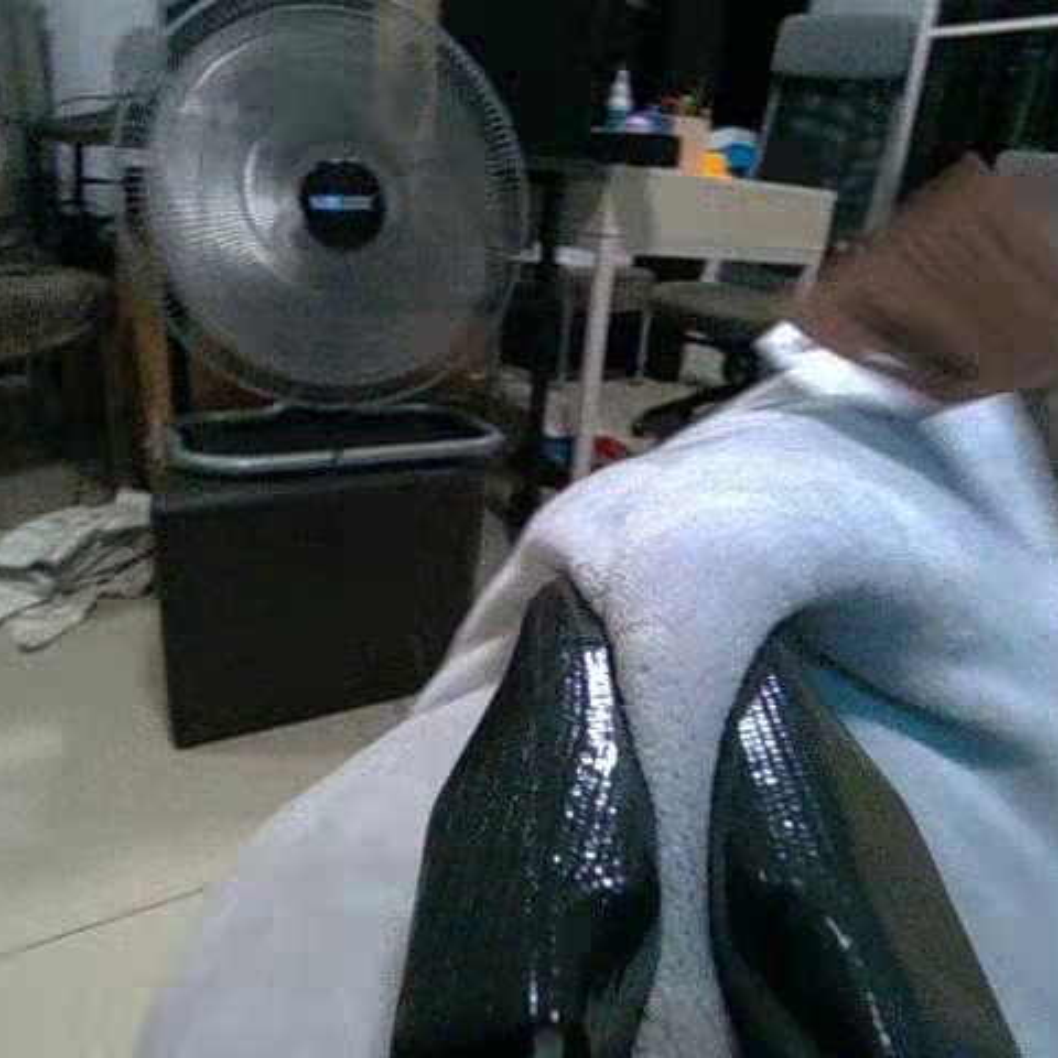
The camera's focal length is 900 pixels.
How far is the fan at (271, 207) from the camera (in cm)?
97.4
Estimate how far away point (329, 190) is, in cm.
94.5
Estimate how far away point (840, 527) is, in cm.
8.9
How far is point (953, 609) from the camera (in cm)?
10.1
